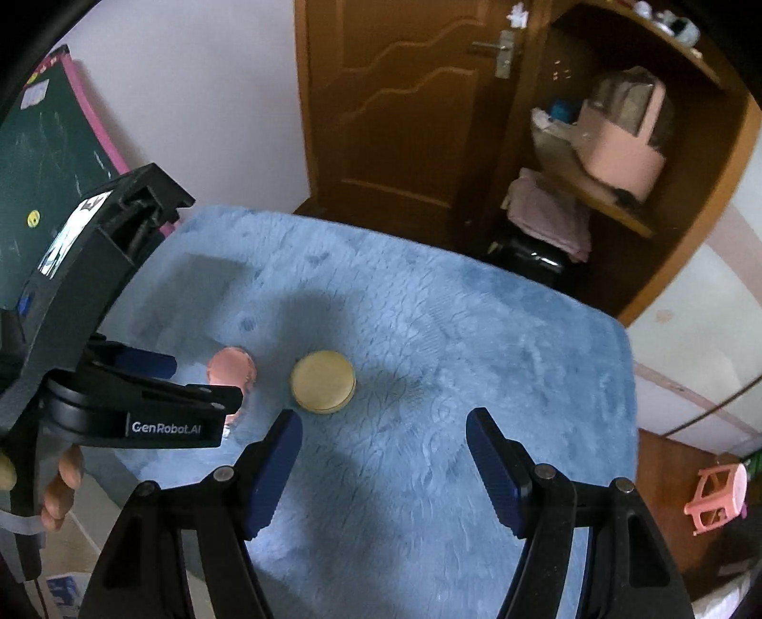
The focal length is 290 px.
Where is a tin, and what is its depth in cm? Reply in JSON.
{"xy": [324, 381], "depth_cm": 22.6}
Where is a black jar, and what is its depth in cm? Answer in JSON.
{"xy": [529, 257], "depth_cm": 77.0}
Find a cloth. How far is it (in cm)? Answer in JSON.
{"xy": [453, 357], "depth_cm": 25.8}
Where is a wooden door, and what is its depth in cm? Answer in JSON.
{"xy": [396, 110], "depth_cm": 87.4}
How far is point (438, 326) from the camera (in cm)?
27.5
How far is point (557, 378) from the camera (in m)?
0.248
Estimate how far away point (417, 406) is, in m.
0.234
